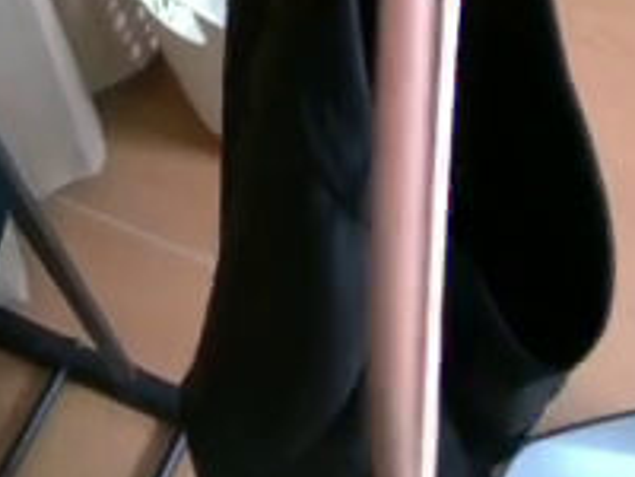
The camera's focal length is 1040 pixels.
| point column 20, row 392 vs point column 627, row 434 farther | point column 20, row 392 |
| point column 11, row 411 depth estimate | 1.2 m |
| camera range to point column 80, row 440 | 1.2 m |
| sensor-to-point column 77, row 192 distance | 1.3 m |
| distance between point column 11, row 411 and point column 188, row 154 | 0.4 m |
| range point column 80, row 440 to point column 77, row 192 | 0.3 m |
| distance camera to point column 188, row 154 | 1.4 m |
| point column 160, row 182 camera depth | 1.3 m |
